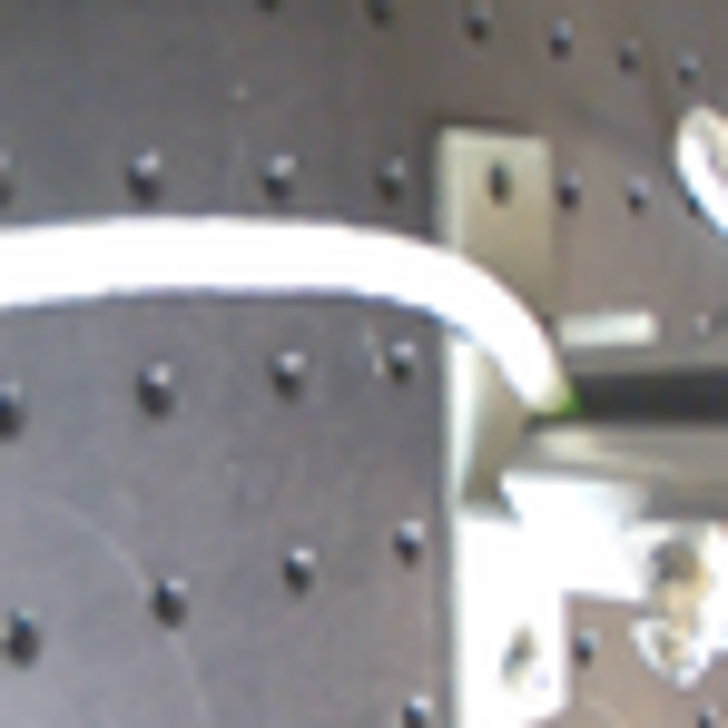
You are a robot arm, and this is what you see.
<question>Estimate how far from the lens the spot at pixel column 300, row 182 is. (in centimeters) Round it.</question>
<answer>The depth is 17 cm.</answer>
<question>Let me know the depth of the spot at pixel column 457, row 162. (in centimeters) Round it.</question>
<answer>That's 19 cm.</answer>
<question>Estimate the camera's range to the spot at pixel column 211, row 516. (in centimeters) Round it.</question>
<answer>Close to 16 cm.</answer>
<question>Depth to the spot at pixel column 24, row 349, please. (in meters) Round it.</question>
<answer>0.14 m or so.</answer>
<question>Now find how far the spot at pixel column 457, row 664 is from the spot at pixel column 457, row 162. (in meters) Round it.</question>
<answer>Just about 0.07 m.</answer>
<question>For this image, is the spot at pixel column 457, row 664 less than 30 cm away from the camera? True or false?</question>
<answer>true</answer>
